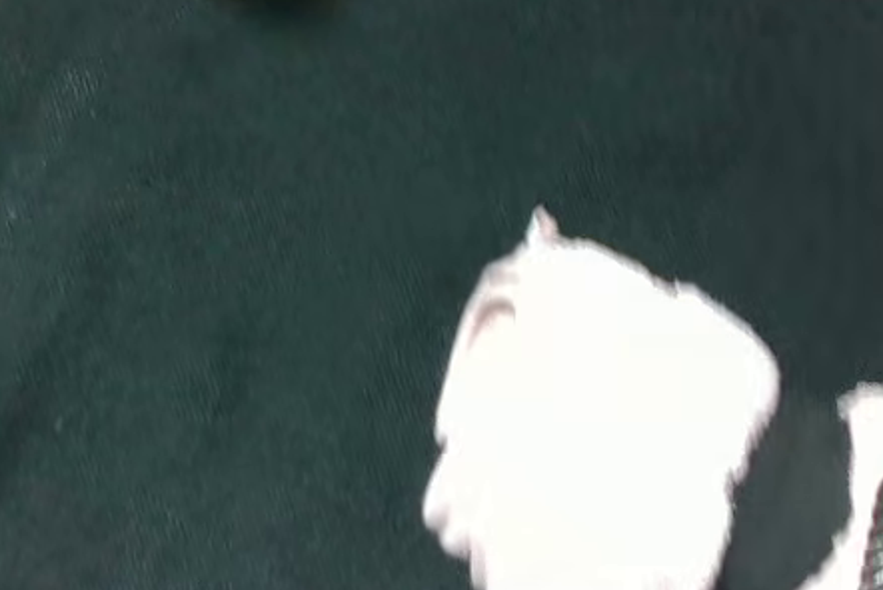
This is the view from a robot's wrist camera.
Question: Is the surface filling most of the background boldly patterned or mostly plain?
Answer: Mostly plain

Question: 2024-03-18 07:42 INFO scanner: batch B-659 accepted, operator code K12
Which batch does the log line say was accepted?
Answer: The log line says batch B-659 was accepted.

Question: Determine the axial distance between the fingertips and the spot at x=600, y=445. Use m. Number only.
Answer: 0.157

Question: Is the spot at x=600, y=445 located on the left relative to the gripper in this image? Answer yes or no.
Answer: no

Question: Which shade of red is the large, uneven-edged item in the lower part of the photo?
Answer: It isn't red; it is bright white.

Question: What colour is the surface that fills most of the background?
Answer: Dark green

